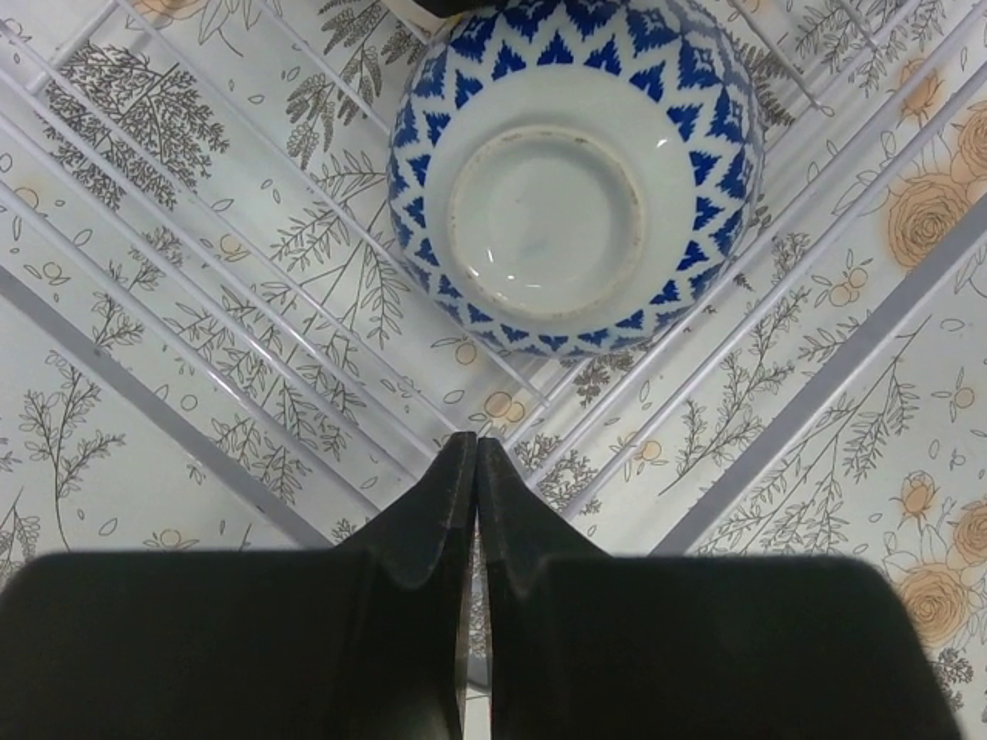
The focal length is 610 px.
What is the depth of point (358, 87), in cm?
21.9
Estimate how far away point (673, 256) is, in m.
0.156
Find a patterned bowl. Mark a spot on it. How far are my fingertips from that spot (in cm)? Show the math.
Where the fingertips would meet: at (475, 448), depth ≈ 14.9 cm
Patterned bowl: at (574, 170), depth ≈ 14.6 cm
Forward = object depth − fingertip depth = 14.6 − 14.9 = -0.3 cm
Right of the fingertips ≈ 2.4 cm
Down from the fingertips ≈ -6.8 cm
Total distance = √(forward² + right² + down²) = √((-0.3)² + 2.4² + (-6.8)²) = 7.2 cm
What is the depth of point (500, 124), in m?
0.146
